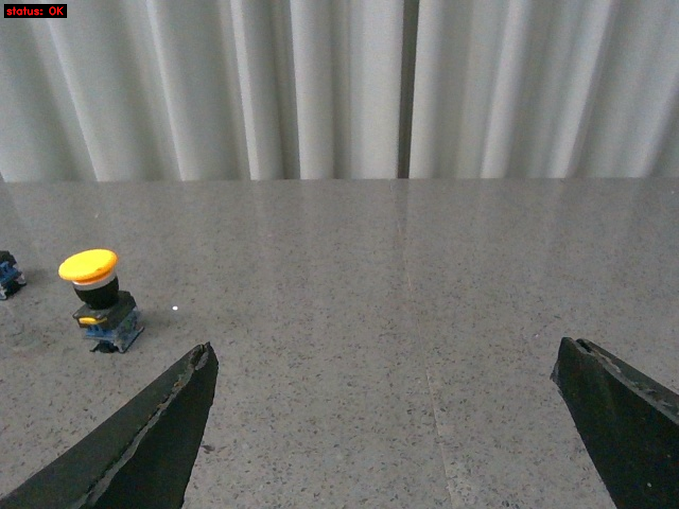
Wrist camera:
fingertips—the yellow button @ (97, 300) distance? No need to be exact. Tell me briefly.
Looks like 0.28 meters.

